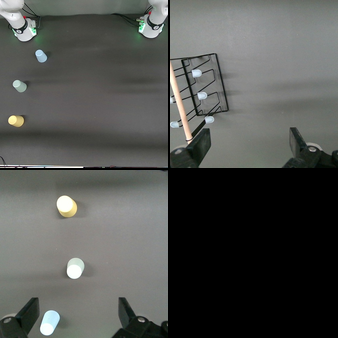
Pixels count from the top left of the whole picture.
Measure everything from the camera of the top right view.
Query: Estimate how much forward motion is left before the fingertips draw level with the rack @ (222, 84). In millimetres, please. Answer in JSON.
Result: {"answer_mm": 350}
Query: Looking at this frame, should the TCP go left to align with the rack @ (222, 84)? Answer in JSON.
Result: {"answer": true}
